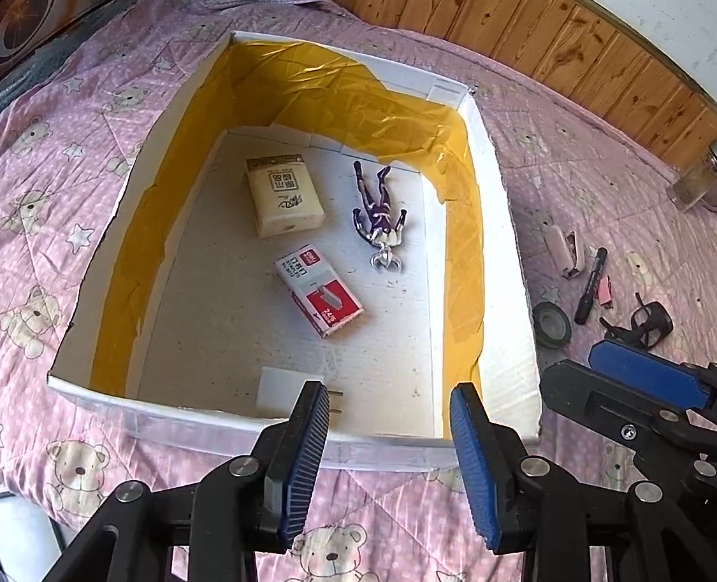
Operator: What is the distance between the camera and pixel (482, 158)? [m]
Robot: about 0.274 meters
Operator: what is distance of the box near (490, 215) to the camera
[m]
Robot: about 0.250 meters
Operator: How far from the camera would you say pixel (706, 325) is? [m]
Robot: about 0.438 meters
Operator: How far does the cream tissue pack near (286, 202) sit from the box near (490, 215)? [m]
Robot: about 0.161 meters
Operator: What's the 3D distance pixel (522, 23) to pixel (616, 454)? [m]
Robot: about 0.687 meters
